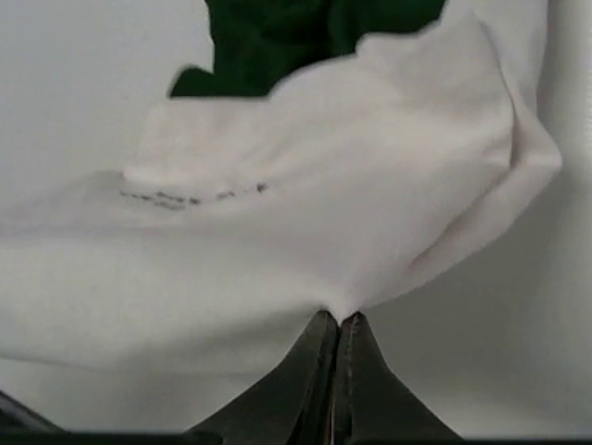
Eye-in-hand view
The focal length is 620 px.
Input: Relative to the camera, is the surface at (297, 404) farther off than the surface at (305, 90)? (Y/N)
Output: N
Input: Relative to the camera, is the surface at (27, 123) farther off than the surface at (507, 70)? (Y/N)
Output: Y
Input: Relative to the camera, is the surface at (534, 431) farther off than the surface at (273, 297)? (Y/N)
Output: Y
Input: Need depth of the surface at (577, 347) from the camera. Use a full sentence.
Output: Seen from the camera, the surface at (577, 347) lies at a depth of 27.3 cm.
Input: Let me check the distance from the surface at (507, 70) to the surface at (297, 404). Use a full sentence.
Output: As the crow flies, the surface at (507, 70) to the surface at (297, 404) is 22.0 cm.
